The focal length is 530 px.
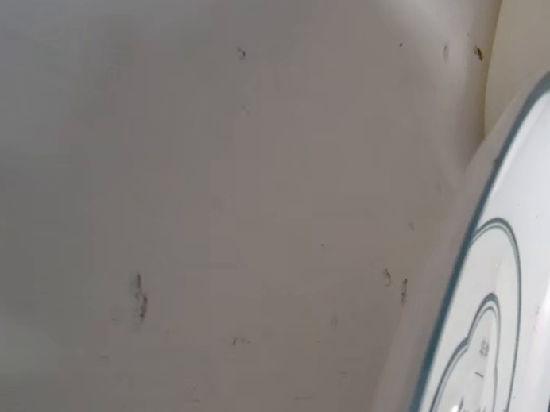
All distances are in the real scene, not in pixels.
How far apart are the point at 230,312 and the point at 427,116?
0.360 ft

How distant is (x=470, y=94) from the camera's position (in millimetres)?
226

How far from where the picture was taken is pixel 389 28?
201 millimetres

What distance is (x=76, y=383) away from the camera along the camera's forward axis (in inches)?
4.87

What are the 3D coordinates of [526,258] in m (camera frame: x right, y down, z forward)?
(0.077, 0.015, 0.155)

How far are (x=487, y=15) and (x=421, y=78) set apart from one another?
0.185 feet

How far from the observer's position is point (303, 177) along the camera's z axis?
17.0cm

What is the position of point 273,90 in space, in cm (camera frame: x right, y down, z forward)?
(0.1, -3.1, 16.8)

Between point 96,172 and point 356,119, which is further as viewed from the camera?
point 356,119

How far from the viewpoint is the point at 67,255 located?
0.418 ft

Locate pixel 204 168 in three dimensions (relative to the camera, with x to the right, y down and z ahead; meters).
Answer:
(-0.018, -0.008, 0.151)

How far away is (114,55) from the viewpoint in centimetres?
14.2

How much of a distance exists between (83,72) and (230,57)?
0.135 feet

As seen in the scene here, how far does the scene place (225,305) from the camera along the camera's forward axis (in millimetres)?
148

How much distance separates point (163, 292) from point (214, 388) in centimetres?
2.8

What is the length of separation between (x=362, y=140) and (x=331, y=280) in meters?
0.05

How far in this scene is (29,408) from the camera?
117mm

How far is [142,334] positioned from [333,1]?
0.12 metres

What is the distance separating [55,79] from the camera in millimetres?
133
